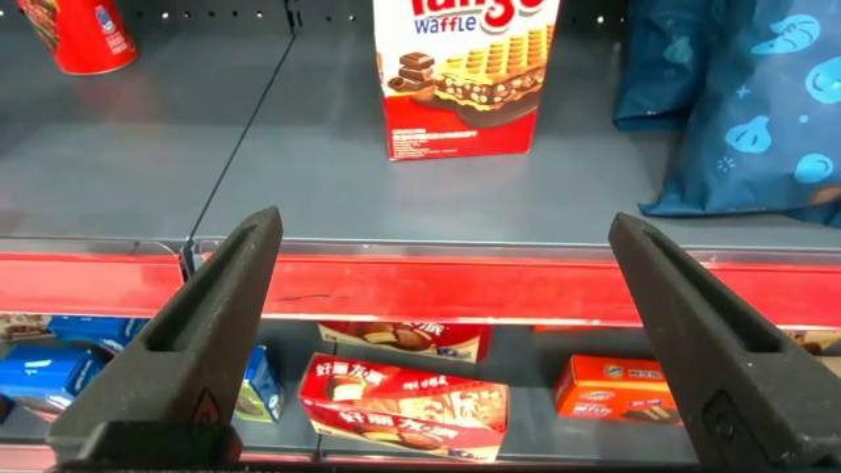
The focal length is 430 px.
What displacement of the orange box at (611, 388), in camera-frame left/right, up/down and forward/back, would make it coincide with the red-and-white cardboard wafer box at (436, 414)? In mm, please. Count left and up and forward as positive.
(217, -18, -33)
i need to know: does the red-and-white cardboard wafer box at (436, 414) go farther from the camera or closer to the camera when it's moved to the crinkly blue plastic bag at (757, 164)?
closer
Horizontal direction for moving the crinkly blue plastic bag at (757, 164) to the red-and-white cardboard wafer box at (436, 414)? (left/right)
left
